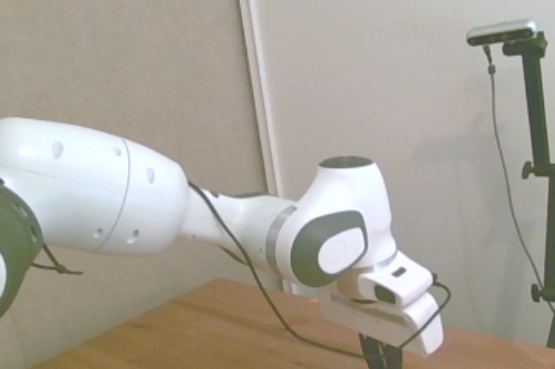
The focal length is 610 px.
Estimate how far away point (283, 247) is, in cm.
68.0
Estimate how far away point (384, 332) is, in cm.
79.9
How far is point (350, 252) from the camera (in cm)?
69.7
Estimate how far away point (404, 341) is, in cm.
77.5
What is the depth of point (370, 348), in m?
0.85
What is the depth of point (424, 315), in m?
0.74
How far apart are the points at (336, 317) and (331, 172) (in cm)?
25.0
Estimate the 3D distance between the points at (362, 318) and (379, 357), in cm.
7.2
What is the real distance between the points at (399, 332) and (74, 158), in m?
0.46
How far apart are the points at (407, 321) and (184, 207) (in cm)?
33.3
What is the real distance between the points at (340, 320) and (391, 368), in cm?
9.6
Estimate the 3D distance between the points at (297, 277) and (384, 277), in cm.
12.6
